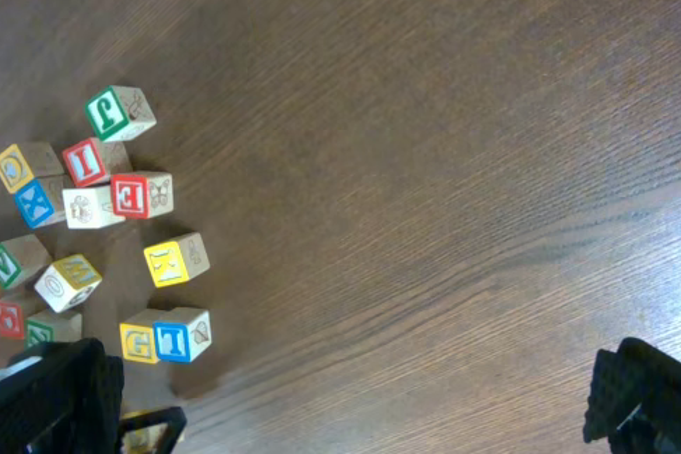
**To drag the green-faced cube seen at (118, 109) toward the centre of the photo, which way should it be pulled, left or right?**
right

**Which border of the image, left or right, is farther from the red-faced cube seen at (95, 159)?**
right

